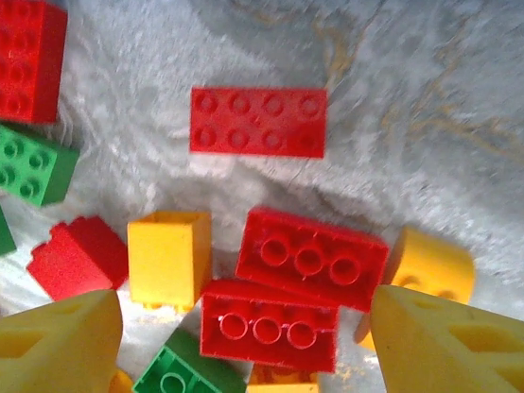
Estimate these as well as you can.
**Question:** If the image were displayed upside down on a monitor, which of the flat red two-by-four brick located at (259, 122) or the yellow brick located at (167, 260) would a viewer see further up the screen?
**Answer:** the yellow brick

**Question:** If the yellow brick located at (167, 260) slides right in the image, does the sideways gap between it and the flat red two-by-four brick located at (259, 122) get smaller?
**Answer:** yes

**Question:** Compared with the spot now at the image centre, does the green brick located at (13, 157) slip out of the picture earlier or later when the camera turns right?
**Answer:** earlier

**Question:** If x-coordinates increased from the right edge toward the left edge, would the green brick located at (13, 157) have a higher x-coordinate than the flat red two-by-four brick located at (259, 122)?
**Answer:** yes

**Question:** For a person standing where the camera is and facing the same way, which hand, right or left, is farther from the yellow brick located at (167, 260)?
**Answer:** right

